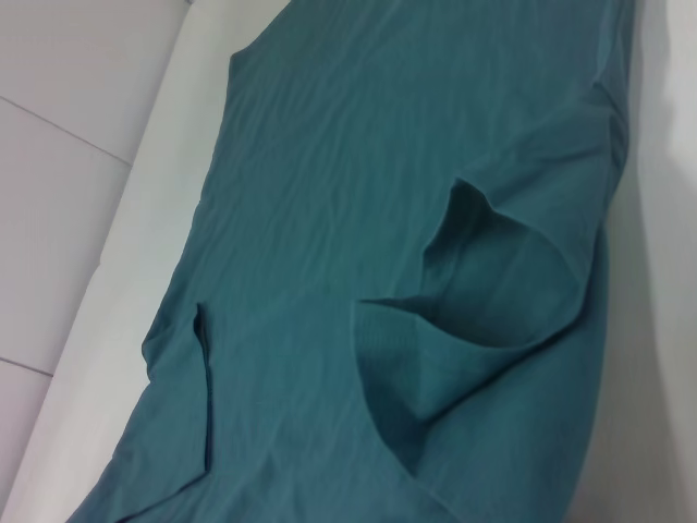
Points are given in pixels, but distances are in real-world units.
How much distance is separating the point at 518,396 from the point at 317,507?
141mm

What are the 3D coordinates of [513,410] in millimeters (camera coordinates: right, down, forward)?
(65, 60, 272)

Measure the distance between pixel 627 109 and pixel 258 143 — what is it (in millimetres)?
428

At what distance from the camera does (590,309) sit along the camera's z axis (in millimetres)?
274

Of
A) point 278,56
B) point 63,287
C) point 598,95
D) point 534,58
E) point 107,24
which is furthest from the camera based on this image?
point 107,24

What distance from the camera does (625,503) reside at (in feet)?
0.77

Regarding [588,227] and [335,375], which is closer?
[588,227]

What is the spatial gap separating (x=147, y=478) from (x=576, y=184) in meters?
0.41

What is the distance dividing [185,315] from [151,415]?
3.72 inches

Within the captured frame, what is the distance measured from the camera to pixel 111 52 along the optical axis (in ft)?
3.90

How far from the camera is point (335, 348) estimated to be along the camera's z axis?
0.40m

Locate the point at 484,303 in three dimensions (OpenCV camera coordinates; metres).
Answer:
(0.062, 0.019, 0.318)

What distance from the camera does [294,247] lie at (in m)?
0.50

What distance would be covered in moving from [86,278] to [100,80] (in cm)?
35.8

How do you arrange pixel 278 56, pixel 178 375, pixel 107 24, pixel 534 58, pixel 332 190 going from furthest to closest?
pixel 107 24
pixel 278 56
pixel 178 375
pixel 332 190
pixel 534 58

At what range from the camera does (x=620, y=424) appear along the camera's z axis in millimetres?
247

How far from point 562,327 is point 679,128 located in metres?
0.10

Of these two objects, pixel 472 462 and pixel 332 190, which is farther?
pixel 332 190

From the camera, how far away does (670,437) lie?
23.1cm

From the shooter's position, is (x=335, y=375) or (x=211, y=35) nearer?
(x=335, y=375)

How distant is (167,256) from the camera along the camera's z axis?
2.529ft

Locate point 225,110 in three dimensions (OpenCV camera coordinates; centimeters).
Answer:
(-15.6, -18.7, 80.7)

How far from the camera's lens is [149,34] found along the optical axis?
1248 millimetres
